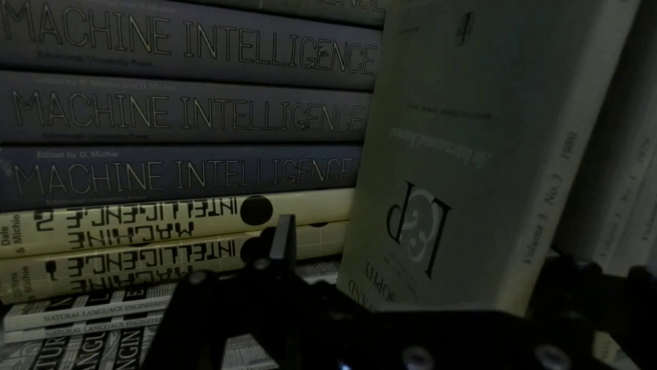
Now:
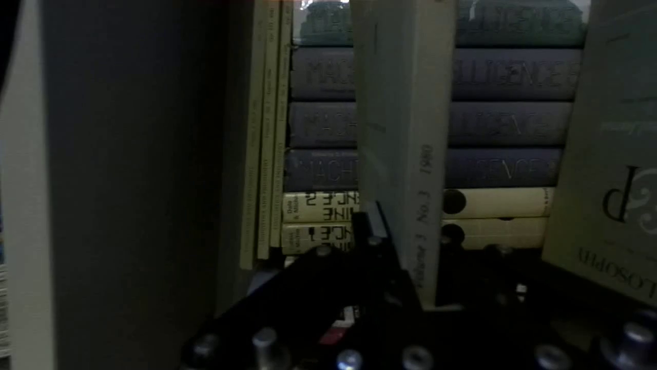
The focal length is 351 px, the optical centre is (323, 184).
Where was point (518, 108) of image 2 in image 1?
[329, 99]
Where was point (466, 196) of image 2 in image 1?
[273, 202]
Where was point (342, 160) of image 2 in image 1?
[91, 162]
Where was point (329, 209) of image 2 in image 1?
[78, 234]
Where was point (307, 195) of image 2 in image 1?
[37, 216]
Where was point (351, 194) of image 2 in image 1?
[113, 210]
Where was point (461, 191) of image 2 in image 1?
[266, 197]
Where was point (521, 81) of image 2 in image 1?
[332, 66]
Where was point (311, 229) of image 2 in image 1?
[50, 264]
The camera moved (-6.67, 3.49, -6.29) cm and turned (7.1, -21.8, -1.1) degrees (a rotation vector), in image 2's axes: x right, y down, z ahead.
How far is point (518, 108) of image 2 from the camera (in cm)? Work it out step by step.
Match in image 1: (329, 99)
Lens distortion: small
Corrected for the turn = (329, 99) rotated by (-7.1, 21.8, 1.1) degrees = (470, 141)
Disparity in x = 470 − 518 = -48 px
Pixels from centre = 470 − 323 = 147 px
Depth = (focal length × move right − pixels from centre × move ahead) / disparity = (351 × (-6.67) − 147 × (-6.29)) / (-48) = (-2341.17 − (-924.63)) / (-48) = -1416.54 / (-48) = 29.5 cm
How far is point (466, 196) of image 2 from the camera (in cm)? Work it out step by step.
Match in image 1: (273, 202)
Lens distortion: small
Corrected for the turn = (273, 202) rotated by (-7.1, 21.8, 1.1) degrees = (408, 248)
Disparity in x = 408 − 466 = -58 px
Pixels from centre = 408 − 323 = 85 px
Depth = (focal length × move right − pixels from centre × move ahead) / disparity = (351 × (-6.67) − 85 × (-6.29)) / (-58) = (-2341.17 − (-534.65)) / (-58) = -1806.52 / (-58) = 31.1 cm
